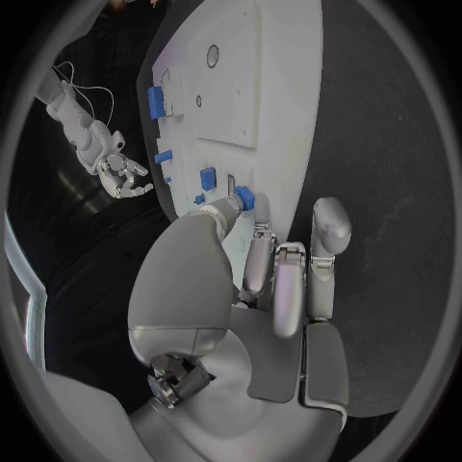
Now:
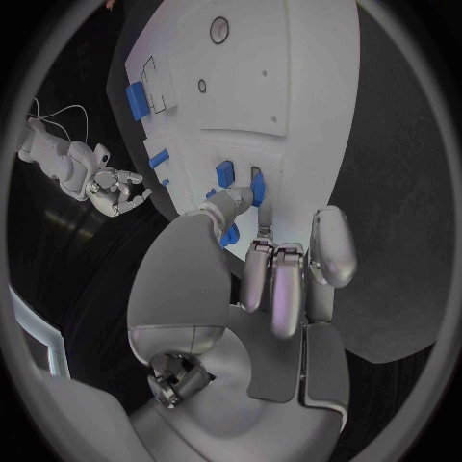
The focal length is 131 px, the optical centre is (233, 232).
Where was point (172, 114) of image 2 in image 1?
[180, 121]
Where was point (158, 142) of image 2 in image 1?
[167, 143]
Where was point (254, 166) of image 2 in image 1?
[230, 175]
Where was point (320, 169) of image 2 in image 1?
[284, 181]
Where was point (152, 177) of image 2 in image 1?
[159, 174]
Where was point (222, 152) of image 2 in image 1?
[208, 159]
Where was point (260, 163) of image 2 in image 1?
[234, 171]
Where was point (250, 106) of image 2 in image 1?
[228, 120]
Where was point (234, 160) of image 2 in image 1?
[216, 167]
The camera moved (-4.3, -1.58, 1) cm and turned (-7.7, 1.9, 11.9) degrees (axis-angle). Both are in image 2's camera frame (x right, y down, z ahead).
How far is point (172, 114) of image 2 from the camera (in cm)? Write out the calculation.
In image 1: (180, 121)
Lens distortion: too large to triangulate
Depth by eye ≈ 15.6 cm
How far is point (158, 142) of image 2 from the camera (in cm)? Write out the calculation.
In image 1: (167, 143)
Lens distortion: too large to triangulate
Depth by eye ≈ 20.1 cm
